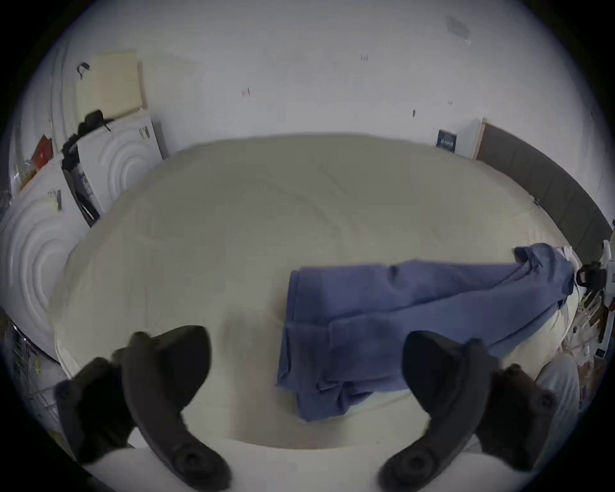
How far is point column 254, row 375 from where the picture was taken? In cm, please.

The camera is 14.1 centimetres from point column 254, row 375.

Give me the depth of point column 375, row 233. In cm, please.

27.1 centimetres.

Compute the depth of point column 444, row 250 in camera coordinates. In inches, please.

9.6 inches from the camera.

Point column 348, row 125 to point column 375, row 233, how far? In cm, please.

The distance is about 90.1 centimetres.

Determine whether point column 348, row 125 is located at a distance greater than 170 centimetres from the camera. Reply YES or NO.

NO

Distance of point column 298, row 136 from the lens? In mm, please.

Around 778 millimetres.

